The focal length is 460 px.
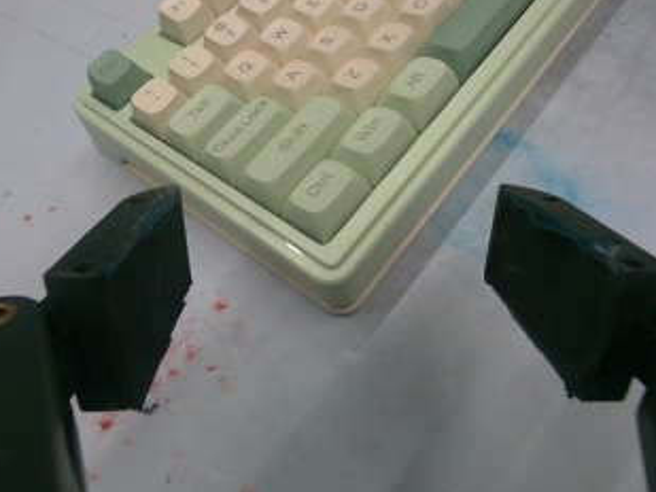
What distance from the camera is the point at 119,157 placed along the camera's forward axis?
19.0 centimetres

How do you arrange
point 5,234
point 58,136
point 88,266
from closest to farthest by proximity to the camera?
point 88,266, point 5,234, point 58,136

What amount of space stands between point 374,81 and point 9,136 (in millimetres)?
196

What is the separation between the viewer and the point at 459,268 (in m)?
0.14

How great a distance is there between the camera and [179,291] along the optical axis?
3.98 inches

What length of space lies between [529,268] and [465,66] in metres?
0.08

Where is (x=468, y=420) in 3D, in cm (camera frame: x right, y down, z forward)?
(3.6, 4.5, 11.9)

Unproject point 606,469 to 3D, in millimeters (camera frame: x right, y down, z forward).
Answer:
(65, 52, 108)

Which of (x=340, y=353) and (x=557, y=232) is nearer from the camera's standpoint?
(x=557, y=232)

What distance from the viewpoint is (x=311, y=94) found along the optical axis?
15.3 centimetres

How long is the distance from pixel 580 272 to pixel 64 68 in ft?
0.90

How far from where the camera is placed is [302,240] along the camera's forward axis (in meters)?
0.13

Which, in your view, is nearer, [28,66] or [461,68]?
[461,68]

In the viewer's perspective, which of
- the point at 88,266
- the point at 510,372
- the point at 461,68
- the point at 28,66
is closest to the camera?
the point at 88,266

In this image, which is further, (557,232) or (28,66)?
(28,66)

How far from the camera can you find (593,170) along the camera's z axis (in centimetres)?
14.6

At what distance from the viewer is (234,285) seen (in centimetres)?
15.6

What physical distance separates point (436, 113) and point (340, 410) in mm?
94

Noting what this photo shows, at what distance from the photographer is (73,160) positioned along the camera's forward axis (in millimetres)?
209

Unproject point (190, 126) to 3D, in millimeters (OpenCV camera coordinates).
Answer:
(-46, -40, 152)

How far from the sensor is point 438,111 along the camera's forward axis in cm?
14.6

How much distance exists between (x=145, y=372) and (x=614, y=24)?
19.7 centimetres

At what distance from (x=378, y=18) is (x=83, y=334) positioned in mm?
142
